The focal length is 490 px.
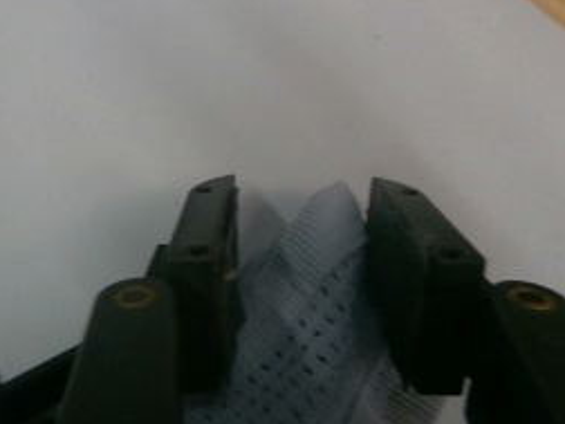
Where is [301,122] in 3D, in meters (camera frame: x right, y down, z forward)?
(0.005, -0.023, 0.123)

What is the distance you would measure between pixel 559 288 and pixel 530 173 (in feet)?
0.096

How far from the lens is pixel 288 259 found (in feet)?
0.304

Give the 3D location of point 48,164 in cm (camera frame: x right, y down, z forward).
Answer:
(-5.5, -1.1, 11.0)

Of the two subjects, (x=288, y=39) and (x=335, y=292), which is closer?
(x=335, y=292)

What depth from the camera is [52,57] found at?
0.383 feet

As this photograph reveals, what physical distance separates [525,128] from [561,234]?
0.029 m

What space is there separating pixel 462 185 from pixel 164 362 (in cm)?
9.4

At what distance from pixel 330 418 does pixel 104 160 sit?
0.243ft

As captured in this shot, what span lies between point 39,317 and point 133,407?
62 mm

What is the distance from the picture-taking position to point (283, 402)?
0.271 ft

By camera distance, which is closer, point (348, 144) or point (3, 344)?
point (3, 344)

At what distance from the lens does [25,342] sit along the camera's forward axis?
0.099 metres

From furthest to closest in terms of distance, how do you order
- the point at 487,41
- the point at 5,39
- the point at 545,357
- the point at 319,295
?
the point at 487,41 → the point at 5,39 → the point at 319,295 → the point at 545,357

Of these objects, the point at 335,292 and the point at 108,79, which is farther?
the point at 108,79

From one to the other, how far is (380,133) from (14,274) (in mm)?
92

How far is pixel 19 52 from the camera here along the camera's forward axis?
11.6 cm

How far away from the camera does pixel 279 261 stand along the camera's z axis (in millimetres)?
93

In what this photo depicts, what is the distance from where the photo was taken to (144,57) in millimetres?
121

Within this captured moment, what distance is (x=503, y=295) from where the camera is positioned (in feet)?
0.231

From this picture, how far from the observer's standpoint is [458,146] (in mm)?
128

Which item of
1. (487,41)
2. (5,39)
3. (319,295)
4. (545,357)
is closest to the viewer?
(545,357)

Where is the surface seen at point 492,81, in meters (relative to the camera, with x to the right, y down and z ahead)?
(0.057, -0.036, 0.136)
